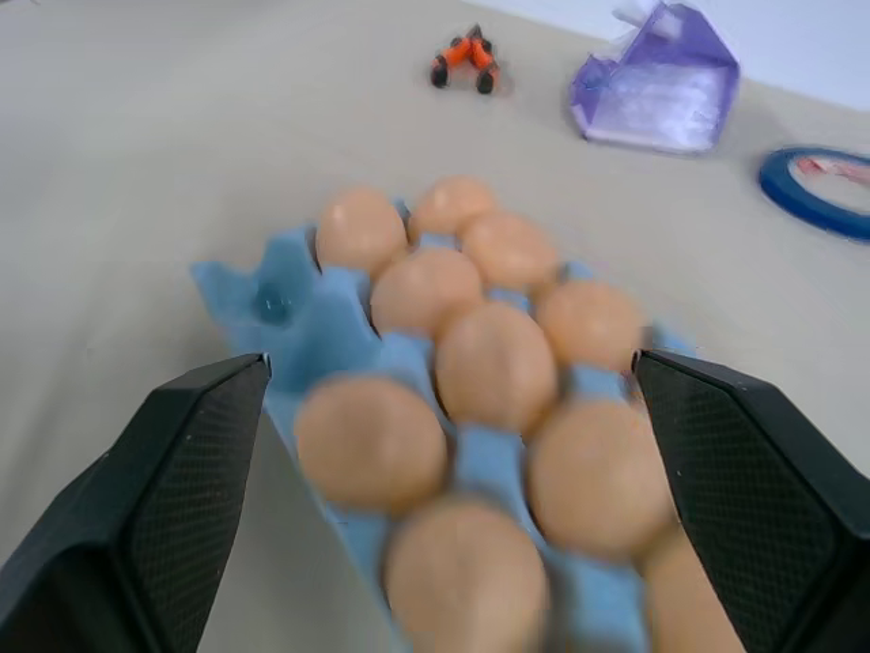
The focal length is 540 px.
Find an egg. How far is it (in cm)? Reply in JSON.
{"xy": [466, 591], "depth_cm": 12.4}
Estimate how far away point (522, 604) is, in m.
0.125
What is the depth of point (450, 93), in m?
0.445
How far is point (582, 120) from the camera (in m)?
0.404
